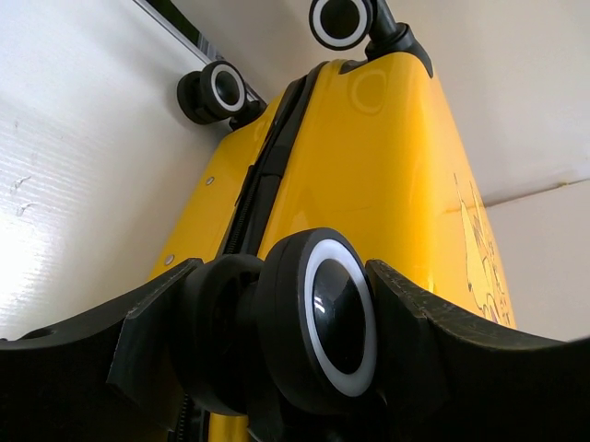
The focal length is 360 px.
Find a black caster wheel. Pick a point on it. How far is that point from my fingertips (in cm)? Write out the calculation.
Where the fingertips would meet: at (283, 265), depth ≈ 14.9 cm
Black caster wheel: at (341, 23), depth ≈ 30.4 cm
Ahead = object depth − fingertip depth = 30.4 − 14.9 = 15.5 cm
Right of the fingertips ≈ 4.3 cm
Down from the fingertips ≈ -18.8 cm
Distance = √(ahead² + right² + down²) = √(15.5² + 4.3² + (-18.8)²) = 24.7 cm
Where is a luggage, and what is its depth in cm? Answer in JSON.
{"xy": [355, 154], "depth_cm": 22.6}
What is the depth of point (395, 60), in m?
0.282
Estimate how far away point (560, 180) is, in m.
0.727
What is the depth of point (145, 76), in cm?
33.4
